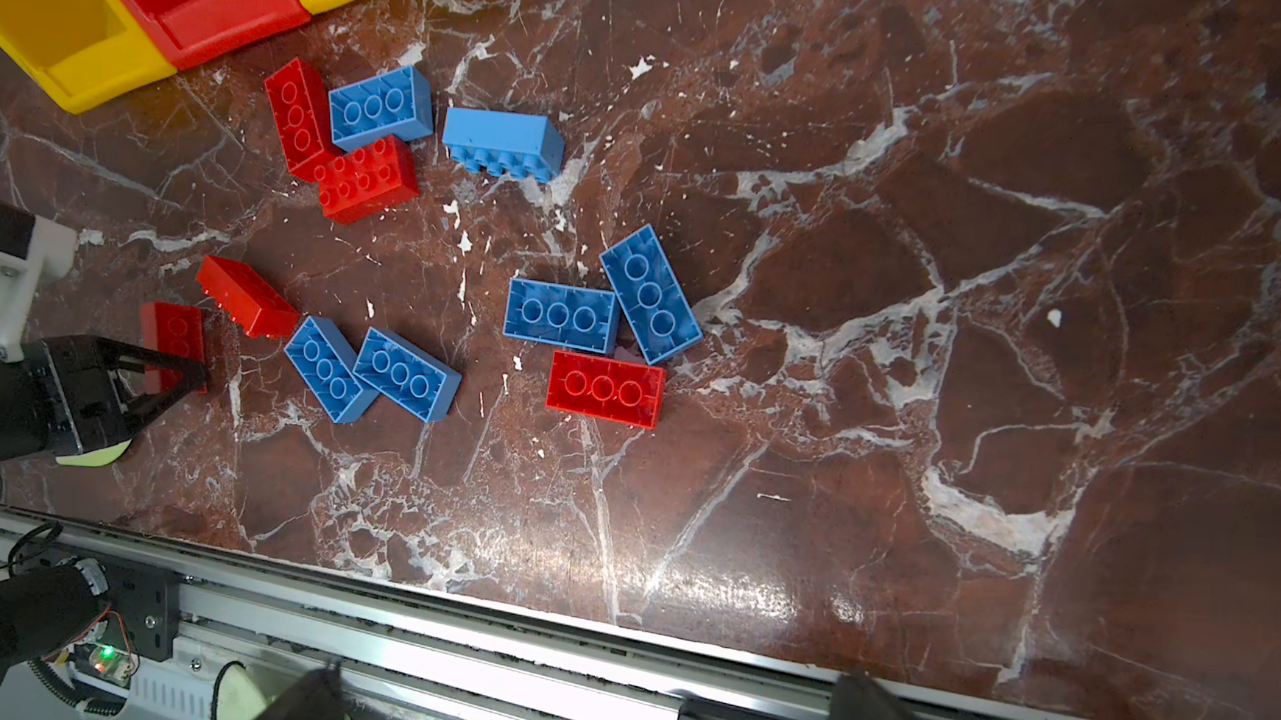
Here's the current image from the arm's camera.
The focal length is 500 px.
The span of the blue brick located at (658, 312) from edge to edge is 3.2 centimetres.
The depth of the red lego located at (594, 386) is 27.9 centimetres.
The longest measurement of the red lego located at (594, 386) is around 6.4 centimetres.
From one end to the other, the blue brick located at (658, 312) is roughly 6.5 centimetres.
